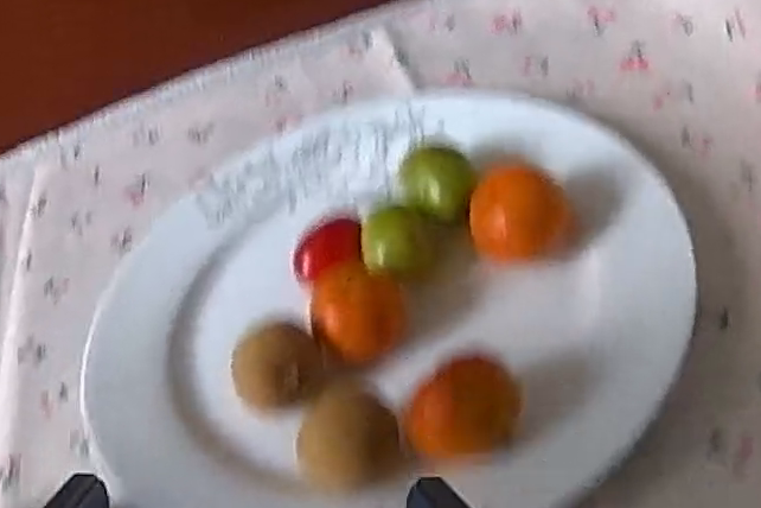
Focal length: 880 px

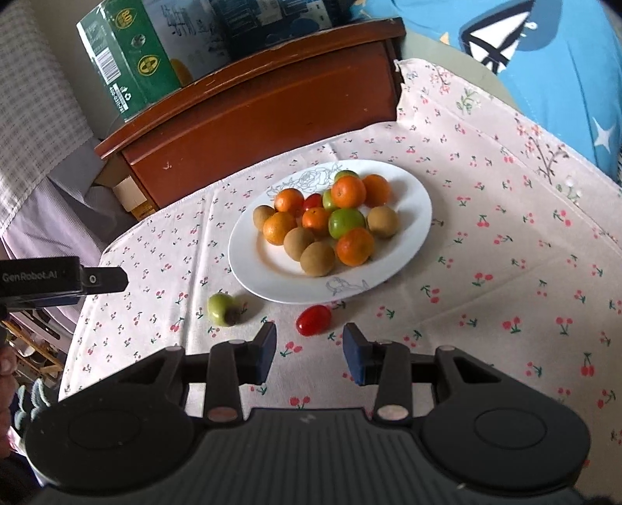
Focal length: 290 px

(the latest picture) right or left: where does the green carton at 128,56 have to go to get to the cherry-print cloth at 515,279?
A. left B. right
B
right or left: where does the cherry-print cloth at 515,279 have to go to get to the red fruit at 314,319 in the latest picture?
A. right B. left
B
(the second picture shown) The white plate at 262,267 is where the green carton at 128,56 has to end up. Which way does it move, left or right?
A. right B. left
A
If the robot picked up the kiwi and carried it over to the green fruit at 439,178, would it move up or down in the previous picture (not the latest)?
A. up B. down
A
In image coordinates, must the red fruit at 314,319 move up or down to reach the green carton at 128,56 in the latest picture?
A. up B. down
A
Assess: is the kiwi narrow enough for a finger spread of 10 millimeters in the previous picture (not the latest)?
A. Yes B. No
B
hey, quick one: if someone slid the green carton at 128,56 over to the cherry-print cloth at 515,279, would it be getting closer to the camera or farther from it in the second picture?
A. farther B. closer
B
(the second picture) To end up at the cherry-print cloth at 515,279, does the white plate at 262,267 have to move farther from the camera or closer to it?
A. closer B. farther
A
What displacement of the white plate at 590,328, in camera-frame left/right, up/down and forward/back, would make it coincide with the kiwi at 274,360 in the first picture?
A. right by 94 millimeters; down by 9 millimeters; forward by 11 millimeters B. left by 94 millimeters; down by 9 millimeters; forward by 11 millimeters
B
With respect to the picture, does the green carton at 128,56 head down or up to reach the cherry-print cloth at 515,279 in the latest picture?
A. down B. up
A
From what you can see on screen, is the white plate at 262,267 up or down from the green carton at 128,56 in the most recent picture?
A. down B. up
A
